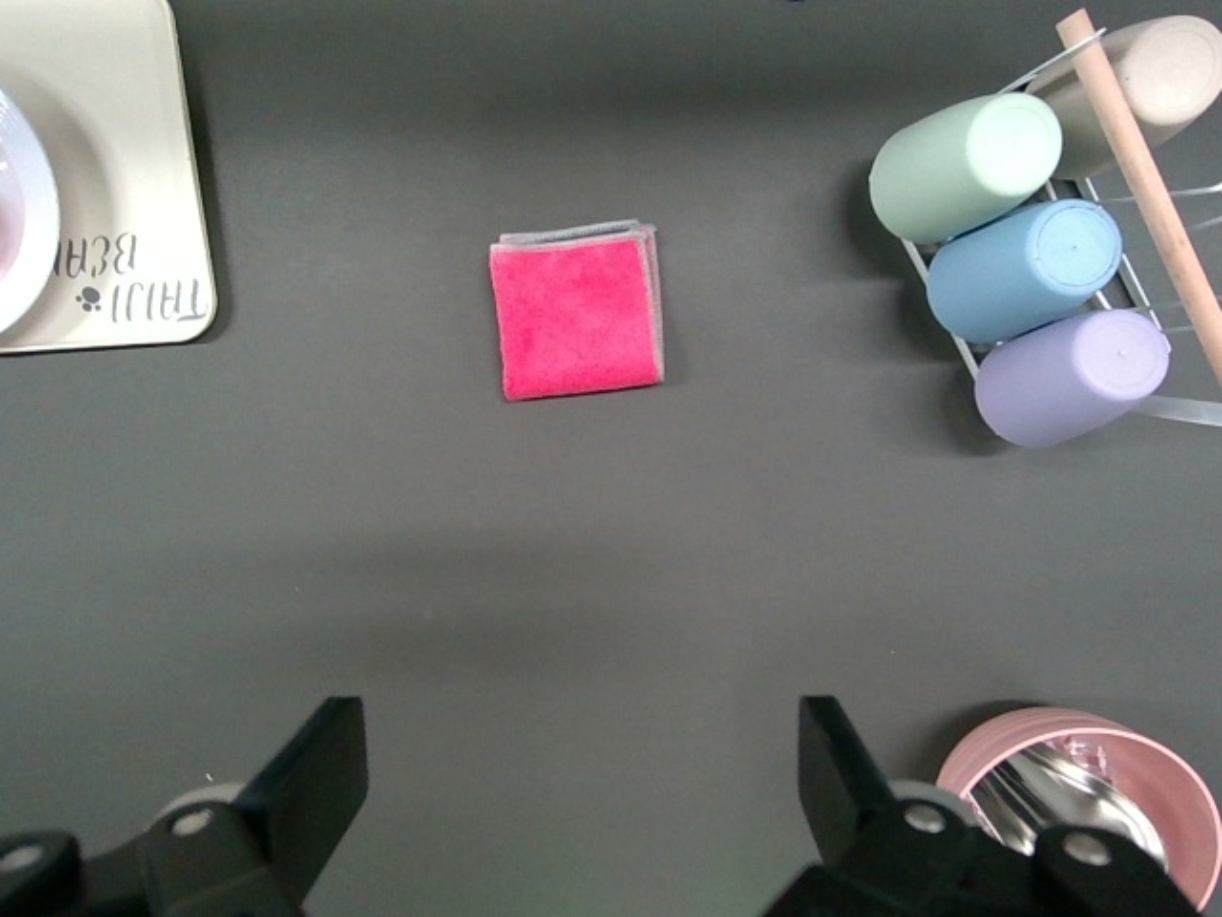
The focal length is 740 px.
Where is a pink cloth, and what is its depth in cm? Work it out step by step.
Location: (579, 297)
Endpoints: (570, 229), (587, 392)
Size in pixels = √((587 − 570)² + (392 − 229)²) = 164 px
True size ≈ 12.2 cm
Depth = focal length × true size ÷ size in pixels = 740 × 12.2 ÷ 164 = 55.0 cm
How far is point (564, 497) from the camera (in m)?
0.592
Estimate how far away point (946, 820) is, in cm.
10.1
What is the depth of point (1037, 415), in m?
0.448
